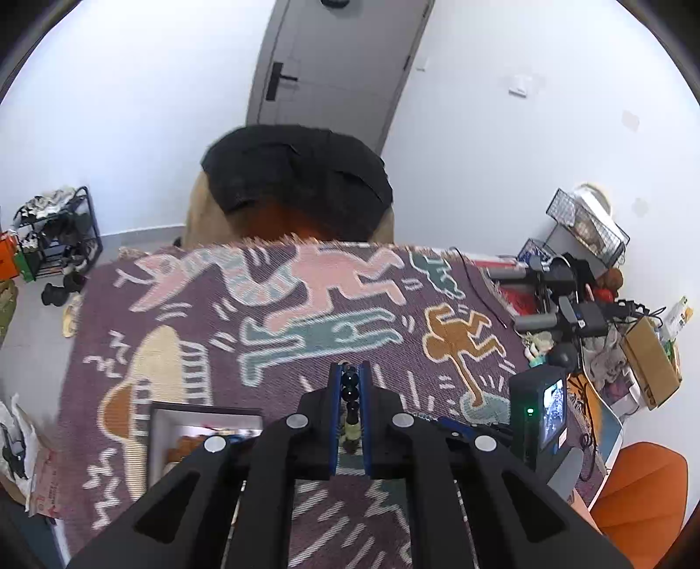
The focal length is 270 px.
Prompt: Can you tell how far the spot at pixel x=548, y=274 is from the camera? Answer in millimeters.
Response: 490mm.

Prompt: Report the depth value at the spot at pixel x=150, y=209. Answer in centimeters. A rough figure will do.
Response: 127cm.

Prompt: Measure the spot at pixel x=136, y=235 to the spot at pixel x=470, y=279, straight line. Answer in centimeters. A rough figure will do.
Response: 187cm.

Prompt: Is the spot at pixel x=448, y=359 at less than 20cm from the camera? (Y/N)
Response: N.

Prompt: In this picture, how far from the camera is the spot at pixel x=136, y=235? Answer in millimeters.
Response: 1314mm.

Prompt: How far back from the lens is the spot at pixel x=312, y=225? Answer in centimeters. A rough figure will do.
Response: 62cm.

